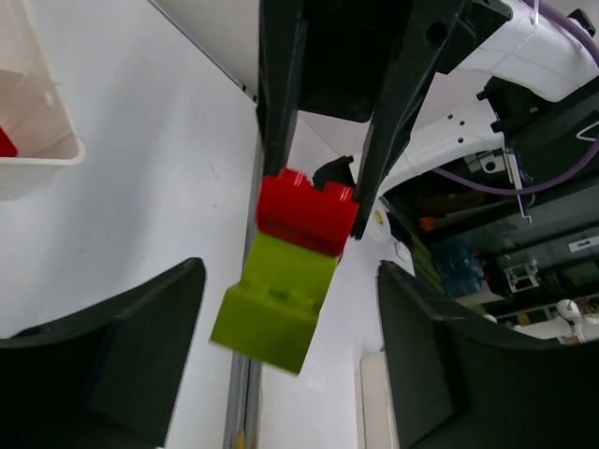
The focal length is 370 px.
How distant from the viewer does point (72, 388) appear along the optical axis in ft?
0.222

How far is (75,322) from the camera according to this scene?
0.082 m

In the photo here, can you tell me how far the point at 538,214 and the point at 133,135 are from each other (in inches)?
187.00

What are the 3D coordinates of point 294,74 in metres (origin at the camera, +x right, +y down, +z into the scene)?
(-0.002, -0.061, 0.144)

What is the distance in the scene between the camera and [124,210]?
0.385 m

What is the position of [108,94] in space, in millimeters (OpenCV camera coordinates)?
(-224, -155, 426)

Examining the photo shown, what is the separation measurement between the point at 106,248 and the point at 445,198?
4474 millimetres

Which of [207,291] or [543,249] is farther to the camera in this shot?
[543,249]

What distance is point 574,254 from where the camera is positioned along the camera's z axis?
4.102 m

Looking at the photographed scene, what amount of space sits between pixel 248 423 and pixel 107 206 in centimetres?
28.0

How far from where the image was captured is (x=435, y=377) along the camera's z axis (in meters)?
0.080

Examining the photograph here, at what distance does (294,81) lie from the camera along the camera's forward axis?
147 mm

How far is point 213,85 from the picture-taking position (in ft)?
2.002

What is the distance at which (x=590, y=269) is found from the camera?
406.4cm

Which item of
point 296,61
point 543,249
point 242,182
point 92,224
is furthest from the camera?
point 543,249

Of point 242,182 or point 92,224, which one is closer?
point 92,224

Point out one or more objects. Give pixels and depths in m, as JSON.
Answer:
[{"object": "tray", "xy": [28, 140], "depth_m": 0.300}, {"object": "lime green brick", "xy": [276, 304], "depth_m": 0.120}]

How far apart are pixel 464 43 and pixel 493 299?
15.286ft
